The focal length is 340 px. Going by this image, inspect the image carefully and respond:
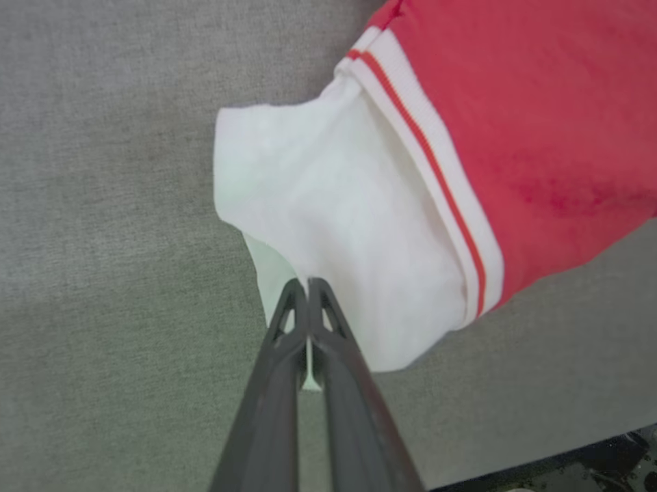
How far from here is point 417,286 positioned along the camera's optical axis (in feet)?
0.397

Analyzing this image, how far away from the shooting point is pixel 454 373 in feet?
0.541

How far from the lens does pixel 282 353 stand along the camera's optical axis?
2.88 inches

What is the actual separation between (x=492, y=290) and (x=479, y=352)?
0.054 metres

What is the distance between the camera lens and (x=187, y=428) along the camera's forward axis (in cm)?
14.3

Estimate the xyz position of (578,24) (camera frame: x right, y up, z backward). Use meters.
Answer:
(0.121, 0.107, -0.159)

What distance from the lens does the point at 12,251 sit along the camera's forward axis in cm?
13.0

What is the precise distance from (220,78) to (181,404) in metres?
0.143

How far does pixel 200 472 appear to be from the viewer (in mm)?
146

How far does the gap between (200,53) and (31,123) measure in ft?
0.257

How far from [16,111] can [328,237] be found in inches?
5.74

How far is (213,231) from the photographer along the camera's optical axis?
5.56 inches

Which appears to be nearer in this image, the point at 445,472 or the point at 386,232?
the point at 386,232

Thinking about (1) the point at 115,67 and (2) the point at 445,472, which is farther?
(2) the point at 445,472

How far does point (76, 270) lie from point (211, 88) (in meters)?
0.096

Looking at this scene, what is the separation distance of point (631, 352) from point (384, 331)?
15.1 centimetres

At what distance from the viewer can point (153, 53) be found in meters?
0.139

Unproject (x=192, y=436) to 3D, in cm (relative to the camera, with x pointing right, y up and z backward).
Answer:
(-5.9, -8.3, -14.4)

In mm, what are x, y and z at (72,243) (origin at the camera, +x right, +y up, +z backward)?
(-107, 1, -133)

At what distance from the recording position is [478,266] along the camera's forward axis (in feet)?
0.403

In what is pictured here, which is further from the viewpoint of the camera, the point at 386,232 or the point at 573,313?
the point at 573,313
